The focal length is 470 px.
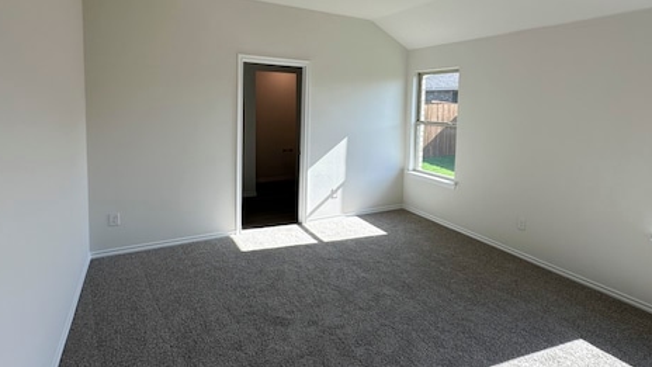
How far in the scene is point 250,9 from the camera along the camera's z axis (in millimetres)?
4996

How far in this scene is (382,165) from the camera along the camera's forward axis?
621 cm

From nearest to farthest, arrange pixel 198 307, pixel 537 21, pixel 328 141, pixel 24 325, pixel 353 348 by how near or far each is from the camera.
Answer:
1. pixel 24 325
2. pixel 353 348
3. pixel 198 307
4. pixel 537 21
5. pixel 328 141

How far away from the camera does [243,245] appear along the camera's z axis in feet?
16.1

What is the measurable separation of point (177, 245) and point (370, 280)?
2090mm

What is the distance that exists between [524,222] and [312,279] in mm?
2160

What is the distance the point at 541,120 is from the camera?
424 centimetres

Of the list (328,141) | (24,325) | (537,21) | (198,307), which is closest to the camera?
(24,325)

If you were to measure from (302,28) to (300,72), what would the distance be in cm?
54

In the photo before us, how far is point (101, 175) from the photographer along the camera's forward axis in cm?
450

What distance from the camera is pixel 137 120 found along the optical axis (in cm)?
458

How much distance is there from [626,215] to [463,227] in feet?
6.56

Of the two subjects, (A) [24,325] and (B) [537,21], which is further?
(B) [537,21]

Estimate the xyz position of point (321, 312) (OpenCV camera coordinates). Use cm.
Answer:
(-3, 92, 338)

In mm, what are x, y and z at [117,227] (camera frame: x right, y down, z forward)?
(-1958, 413, 4640)

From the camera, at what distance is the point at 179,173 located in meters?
4.86

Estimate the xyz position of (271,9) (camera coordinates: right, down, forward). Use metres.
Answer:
(-0.56, -1.86, 5.11)

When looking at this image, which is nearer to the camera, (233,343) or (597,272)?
(233,343)

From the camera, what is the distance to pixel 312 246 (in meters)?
4.87

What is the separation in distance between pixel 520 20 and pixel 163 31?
10.9ft

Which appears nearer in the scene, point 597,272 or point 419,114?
point 597,272

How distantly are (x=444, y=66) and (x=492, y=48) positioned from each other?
783mm

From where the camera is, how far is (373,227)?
5.60m
